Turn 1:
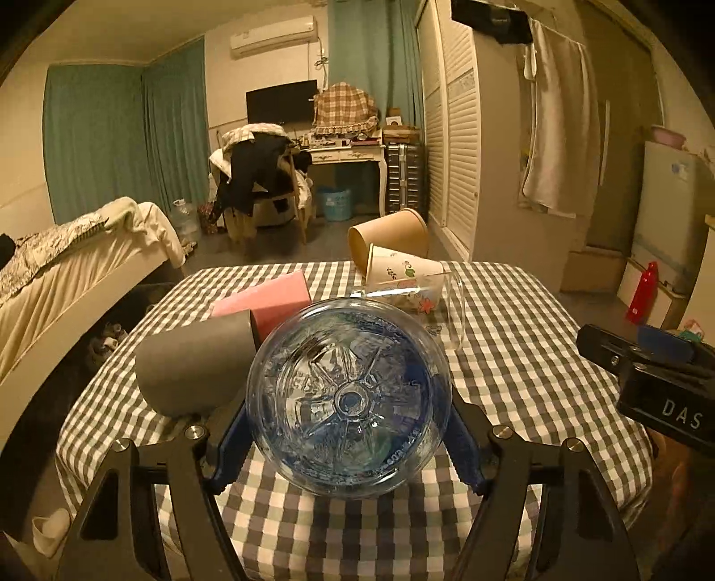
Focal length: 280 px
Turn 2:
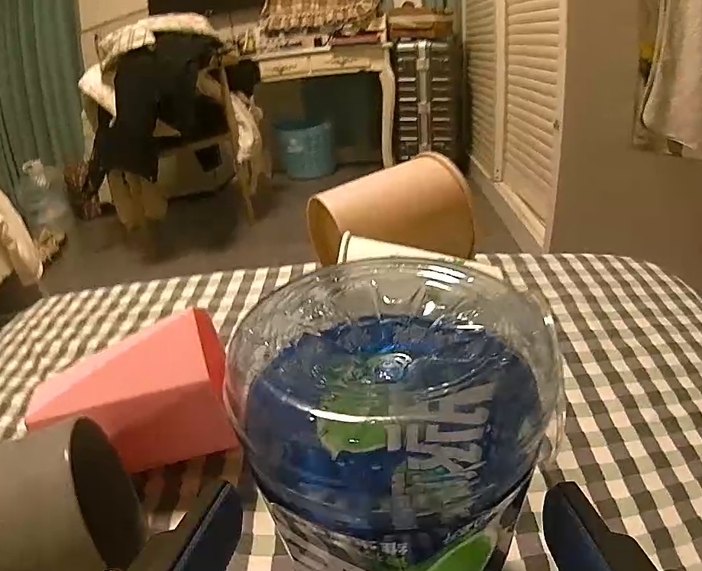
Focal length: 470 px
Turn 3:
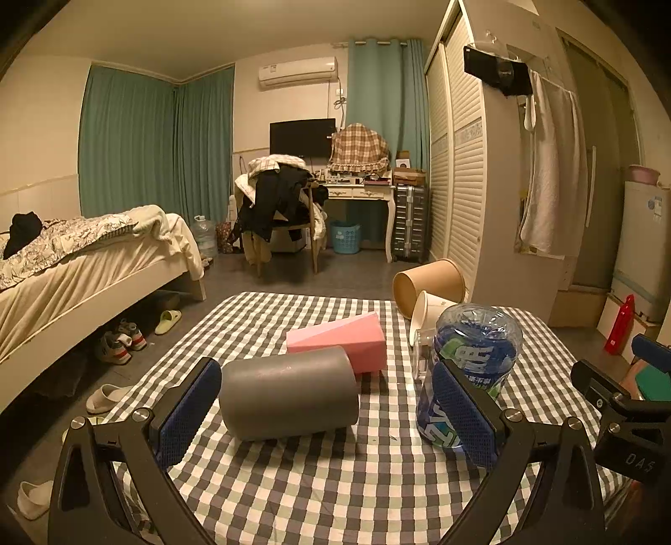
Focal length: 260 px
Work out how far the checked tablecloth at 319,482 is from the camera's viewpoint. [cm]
Approximately 15cm
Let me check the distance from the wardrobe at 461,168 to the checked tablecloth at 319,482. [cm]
Approximately 190cm
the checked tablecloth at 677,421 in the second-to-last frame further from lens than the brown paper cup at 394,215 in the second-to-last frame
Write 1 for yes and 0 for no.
0
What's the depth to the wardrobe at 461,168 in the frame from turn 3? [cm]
Approximately 148cm
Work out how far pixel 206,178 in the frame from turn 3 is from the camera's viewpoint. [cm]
Approximately 300cm
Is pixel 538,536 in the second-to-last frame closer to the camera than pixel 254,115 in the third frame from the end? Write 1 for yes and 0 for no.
1
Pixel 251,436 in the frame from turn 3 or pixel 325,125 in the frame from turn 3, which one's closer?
Pixel 251,436 in the frame from turn 3
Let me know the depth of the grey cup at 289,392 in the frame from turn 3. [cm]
Approximately 18cm
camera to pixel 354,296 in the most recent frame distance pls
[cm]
Approximately 172cm
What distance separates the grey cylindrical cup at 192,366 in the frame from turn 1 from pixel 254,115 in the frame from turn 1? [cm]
Approximately 299cm
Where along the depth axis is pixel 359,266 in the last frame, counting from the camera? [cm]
Approximately 231cm
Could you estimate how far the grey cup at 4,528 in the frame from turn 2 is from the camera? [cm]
Approximately 10cm
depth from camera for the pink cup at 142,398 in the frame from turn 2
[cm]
Approximately 17cm
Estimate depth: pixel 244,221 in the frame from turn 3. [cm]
Approximately 184cm
